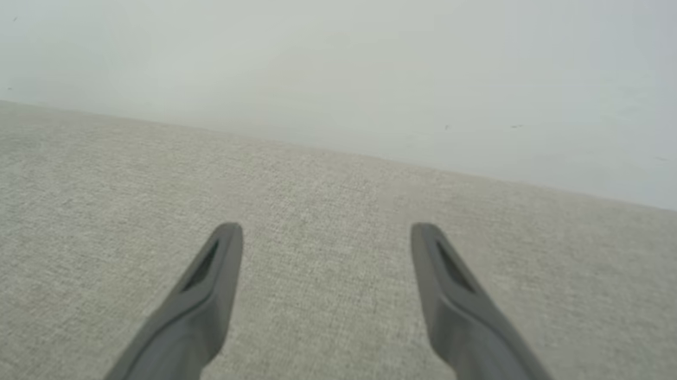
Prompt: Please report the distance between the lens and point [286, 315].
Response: 15.4 centimeters

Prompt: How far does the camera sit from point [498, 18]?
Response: 41.6 centimeters

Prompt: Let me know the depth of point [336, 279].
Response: 17.4 centimeters

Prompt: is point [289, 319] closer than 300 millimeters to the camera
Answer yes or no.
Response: yes

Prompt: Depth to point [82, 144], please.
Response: 29.1 centimeters

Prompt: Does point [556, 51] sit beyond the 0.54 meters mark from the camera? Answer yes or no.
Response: no

